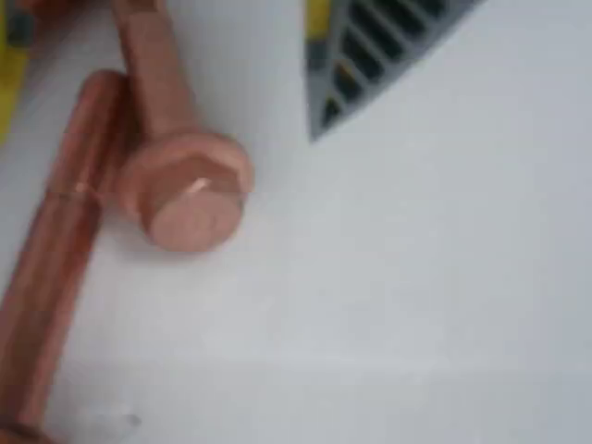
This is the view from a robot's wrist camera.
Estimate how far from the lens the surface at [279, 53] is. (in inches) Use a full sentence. The surface at [279, 53] sits 5.7 inches from the camera.
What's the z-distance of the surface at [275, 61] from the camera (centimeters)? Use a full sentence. The range from the camera to the surface at [275, 61] is 14.5 centimeters.
